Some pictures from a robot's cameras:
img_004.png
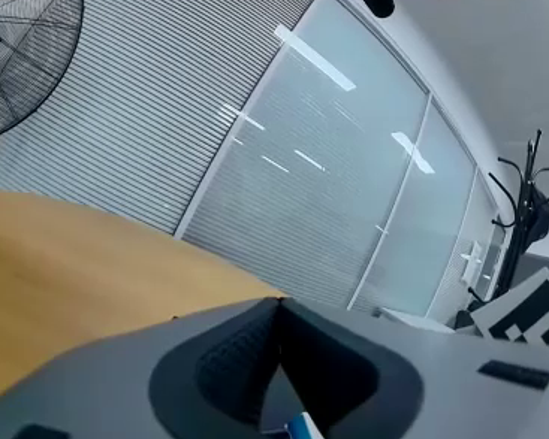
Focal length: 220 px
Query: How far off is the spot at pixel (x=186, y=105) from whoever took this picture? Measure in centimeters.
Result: 82.5 cm.
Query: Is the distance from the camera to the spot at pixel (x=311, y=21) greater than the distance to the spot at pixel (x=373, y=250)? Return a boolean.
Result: False
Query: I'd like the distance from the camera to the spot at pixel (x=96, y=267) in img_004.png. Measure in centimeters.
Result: 34.8 cm.
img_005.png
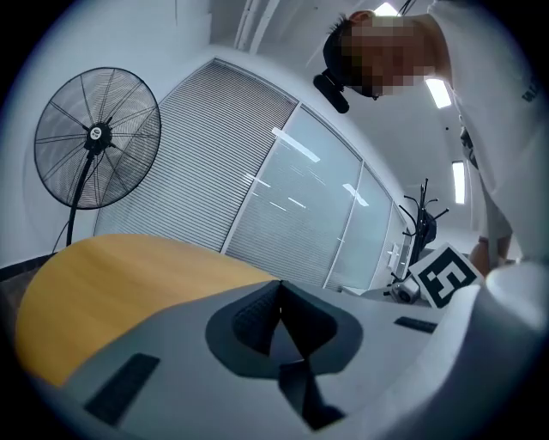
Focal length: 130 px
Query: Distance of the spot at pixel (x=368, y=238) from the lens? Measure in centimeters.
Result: 155.6 cm.
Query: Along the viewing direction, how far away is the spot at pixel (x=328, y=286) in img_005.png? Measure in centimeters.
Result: 130.2 cm.
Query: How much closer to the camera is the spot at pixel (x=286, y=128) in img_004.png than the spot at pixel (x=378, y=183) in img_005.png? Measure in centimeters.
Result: 65.6 cm.
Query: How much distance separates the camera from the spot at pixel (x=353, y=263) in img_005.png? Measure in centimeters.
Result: 144.4 cm.
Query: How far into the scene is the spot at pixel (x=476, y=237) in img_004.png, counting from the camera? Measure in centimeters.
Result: 204.7 cm.
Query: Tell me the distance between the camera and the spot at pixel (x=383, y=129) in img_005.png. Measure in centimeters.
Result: 159.5 cm.
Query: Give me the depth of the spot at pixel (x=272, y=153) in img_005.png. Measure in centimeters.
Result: 101.4 cm.
